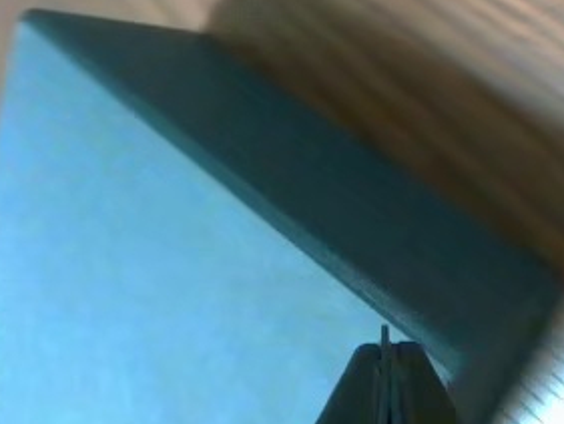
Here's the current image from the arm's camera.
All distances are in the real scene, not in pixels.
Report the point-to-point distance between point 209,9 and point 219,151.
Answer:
Around 5 in
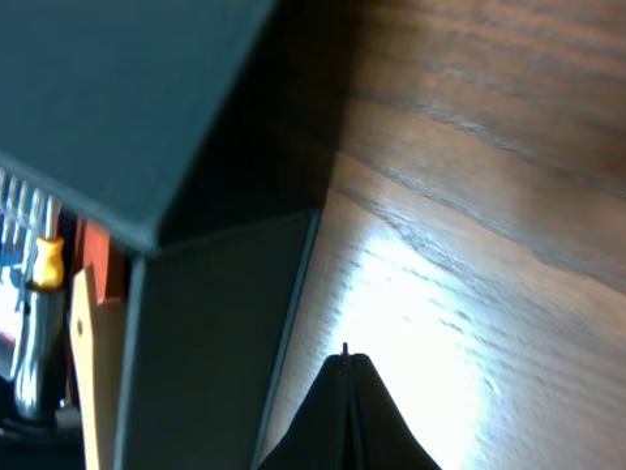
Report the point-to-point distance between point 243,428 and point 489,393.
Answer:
Around 4 in
